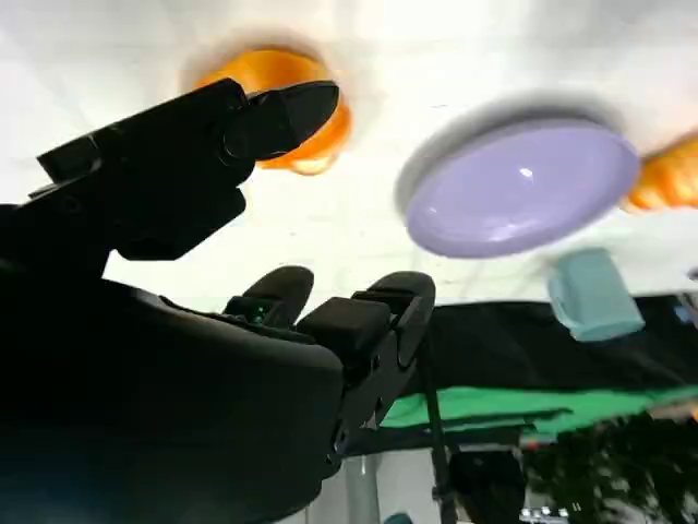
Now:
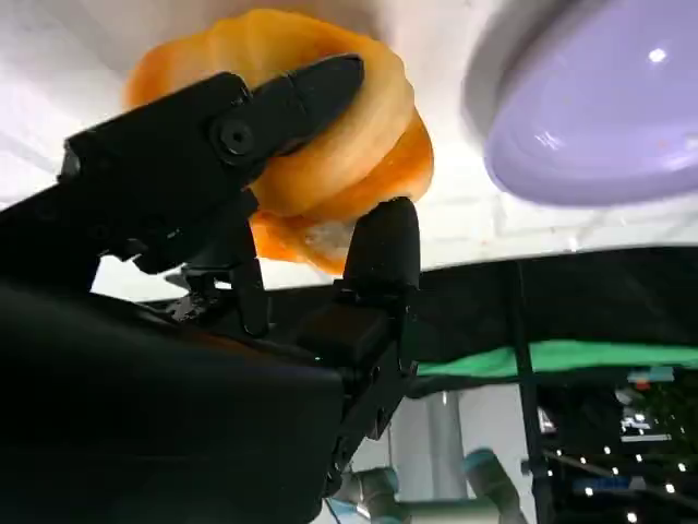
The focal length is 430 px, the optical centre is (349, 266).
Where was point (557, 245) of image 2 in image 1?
[451, 295]
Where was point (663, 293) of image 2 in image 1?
[531, 349]
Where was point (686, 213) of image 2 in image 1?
[524, 274]
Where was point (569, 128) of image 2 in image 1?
[448, 211]
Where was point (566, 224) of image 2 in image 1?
[456, 278]
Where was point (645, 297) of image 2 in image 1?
[518, 352]
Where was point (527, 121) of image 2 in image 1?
[427, 206]
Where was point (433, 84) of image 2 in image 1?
[382, 184]
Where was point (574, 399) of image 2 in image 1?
[482, 481]
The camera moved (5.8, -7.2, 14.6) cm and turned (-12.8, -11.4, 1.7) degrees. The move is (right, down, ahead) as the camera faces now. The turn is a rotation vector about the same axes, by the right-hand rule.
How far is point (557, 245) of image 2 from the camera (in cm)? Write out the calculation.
Match in image 1: (451, 295)
Lens distortion: small
With the camera's turn undone = (451, 295) rotated by (12.8, 11.4, -1.7) degrees = (549, 192)
Shift in y = 192 - 245 = -53 px
Pixels from centre = 192 - 266 = -74 px
Depth = (focal length * move down - pixels from centre * move ahead) / shift = (430 * (-7.2) - (-74) * 14.6) / (-53) = (-3096 - (-1080.4)) / (-53) = -2015.6 / (-53) = 38.0 cm
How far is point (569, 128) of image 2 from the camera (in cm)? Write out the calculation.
Match in image 1: (448, 211)
Lens distortion: small
With the camera's turn undone = (448, 211) rotated by (12.8, 11.4, -1.7) degrees = (550, 96)
Shift in y = 96 - 128 = -32 px
Pixels from centre = 96 - 266 = -170 px
Depth = (focal length * move down - pixels from centre * move ahead) / shift = (430 * (-7.2) - (-170) * 14.6) / (-32) = (-3096 - (-2482)) / (-32) = -614 / (-32) = 19.2 cm
